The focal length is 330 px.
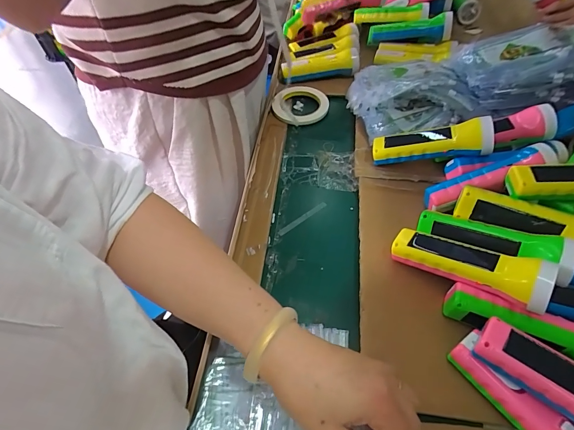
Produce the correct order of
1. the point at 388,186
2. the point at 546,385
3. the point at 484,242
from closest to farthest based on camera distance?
1. the point at 546,385
2. the point at 484,242
3. the point at 388,186

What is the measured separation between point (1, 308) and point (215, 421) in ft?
0.74

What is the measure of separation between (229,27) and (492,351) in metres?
0.45

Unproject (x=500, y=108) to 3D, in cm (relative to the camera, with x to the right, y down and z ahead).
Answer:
(34.0, -16.9, 52.5)

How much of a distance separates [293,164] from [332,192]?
9.1 centimetres

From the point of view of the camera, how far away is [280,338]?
26.2cm

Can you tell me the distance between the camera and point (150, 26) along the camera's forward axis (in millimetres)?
368

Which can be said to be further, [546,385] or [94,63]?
[94,63]

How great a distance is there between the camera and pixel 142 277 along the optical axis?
0.30 metres

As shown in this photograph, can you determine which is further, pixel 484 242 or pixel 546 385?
pixel 484 242

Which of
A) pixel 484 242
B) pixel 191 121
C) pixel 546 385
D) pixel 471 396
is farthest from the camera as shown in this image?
pixel 191 121

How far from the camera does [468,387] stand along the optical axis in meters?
0.33

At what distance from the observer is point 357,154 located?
1.778 feet

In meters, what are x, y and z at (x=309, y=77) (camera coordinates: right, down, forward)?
(0.046, -0.284, 0.692)

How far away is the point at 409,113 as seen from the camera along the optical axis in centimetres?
55.4

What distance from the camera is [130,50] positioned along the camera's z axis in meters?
0.38

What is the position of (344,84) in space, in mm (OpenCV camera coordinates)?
(112, -252, 643)

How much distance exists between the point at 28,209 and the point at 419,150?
45.3cm

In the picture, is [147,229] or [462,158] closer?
[147,229]

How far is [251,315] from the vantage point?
10.80 inches

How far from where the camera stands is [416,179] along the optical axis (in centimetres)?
50.2

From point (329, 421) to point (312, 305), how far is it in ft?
0.57

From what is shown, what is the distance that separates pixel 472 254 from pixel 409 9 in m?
0.56
